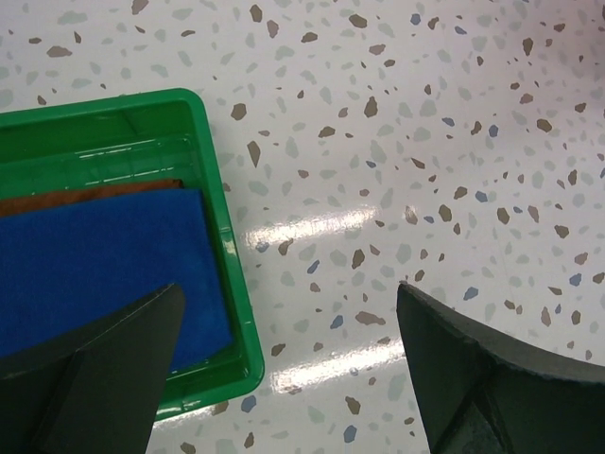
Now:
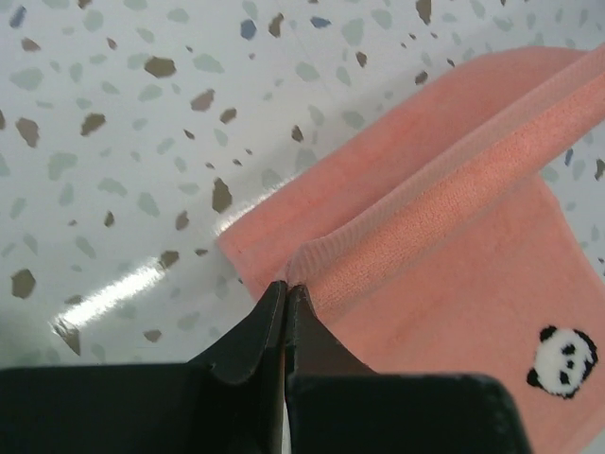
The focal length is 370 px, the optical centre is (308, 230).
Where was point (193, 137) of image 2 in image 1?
[365, 67]
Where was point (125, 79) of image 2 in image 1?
[335, 20]
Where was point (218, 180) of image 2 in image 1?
[372, 97]
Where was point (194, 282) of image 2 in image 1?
[339, 151]
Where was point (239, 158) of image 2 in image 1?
[388, 90]
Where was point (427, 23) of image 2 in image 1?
[527, 54]
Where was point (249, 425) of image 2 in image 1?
on the gripper
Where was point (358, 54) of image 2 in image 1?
[478, 57]
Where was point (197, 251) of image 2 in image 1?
[346, 133]
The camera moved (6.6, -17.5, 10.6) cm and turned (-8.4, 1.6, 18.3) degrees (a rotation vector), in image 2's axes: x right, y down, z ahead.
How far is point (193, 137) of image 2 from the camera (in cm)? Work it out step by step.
Match in image 1: (365, 67)
Lens distortion: small
Without the rotation = (365, 67) rotated by (8.4, -1.6, -18.3) degrees = (292, -11)
Disparity in y = -11 - 137 = -148 px
Pixels from centre = -11 - 230 = -241 px
Depth = (focal length · move down - pixels from centre · move ahead) / disparity = (370 · (-17.5) - (-241) · 10.6) / (-148) = (-6475 - (-2554.6)) / (-148) = -3920.4 / (-148) = 26.5 cm
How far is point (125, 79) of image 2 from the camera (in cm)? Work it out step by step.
Match in image 1: (335, 20)
Lens distortion: small
Without the rotation = (335, 20) rotated by (8.4, -1.6, -18.3) degrees = (244, -54)
Disparity in y = -54 - 79 = -133 px
Pixels from centre = -54 - 230 = -284 px
Depth = (focal length · move down - pixels from centre · move ahead) / disparity = (370 · (-17.5) - (-284) · 10.6) / (-133) = (-6475 - (-3010.4)) / (-133) = -3464.6 / (-133) = 26.0 cm
